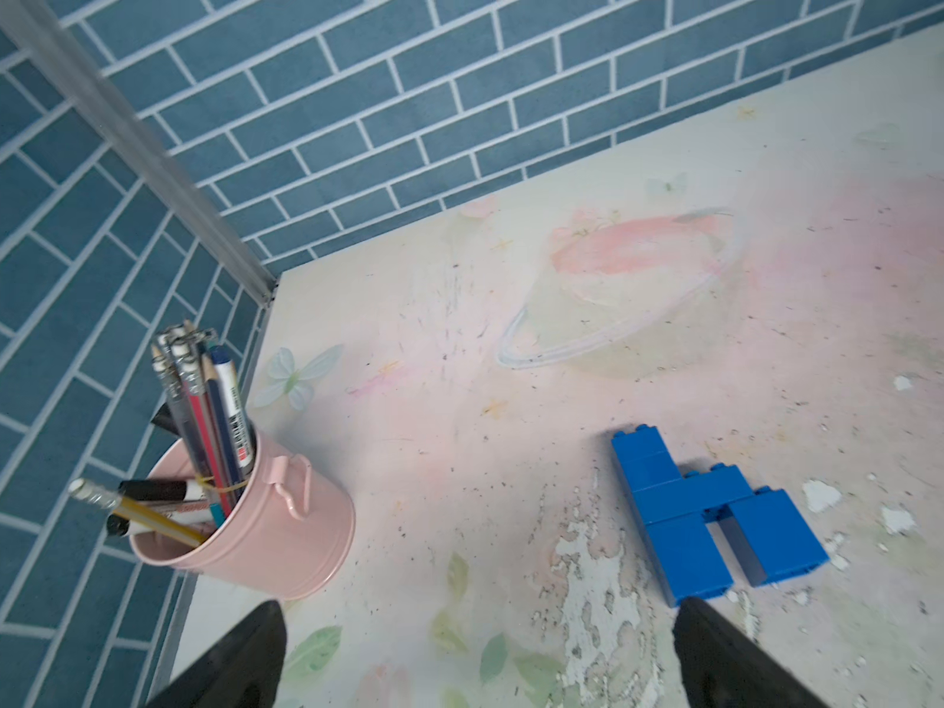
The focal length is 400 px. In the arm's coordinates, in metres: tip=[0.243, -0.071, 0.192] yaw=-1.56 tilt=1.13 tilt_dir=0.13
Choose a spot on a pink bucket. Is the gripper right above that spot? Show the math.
Pink bucket: pixel (277, 549)
Where the gripper would land: (560, 662)
Error right in the picture ≈ -0.173 m
Error up in the picture ≈ 0.060 m
Picture right, in the arm's axes = (cos(yaw), sin(yaw)) = (cos(-1.56), sin(-1.56)) = (0.011, -1.000)
Picture up, in the arm's axes = (-sin(yaw), cos(yaw)) = (1.000, 0.011)
Move = error right × picture right + error up × picture up = -0.173 × (0.011, -1.000) + 0.060 × (1.000, 0.011) = (0.058, 0.174) m
Target = tip + move = (0.243, -0.071) + (0.058, 0.174) = (0.301, 0.103) m
Length of the move = √(0.058² + 0.174²) = 0.183 m
Lined up (within 0.02 m)? 0.183 ≥ 0.02, so no
